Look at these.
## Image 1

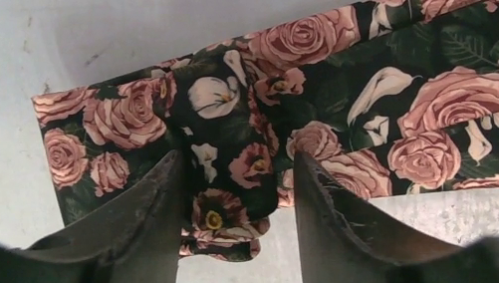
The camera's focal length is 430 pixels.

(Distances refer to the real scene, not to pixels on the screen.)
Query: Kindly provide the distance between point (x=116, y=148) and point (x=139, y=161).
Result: approx. 0.4 in
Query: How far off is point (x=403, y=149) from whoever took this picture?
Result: approx. 5.6 in
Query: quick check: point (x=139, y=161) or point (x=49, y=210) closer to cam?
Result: point (x=139, y=161)
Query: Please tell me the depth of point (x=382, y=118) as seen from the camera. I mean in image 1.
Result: approx. 5.5 in
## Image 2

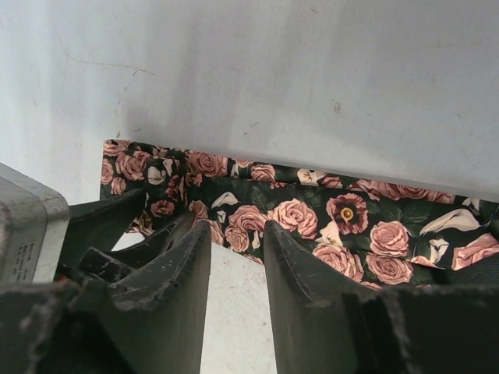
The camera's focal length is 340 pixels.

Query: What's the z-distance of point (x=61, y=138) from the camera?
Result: approx. 14.8 in
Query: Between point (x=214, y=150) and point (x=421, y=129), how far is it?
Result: approx. 5.2 in
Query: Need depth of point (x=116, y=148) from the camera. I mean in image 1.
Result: approx. 5.8 in
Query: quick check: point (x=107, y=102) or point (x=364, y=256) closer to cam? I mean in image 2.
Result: point (x=364, y=256)
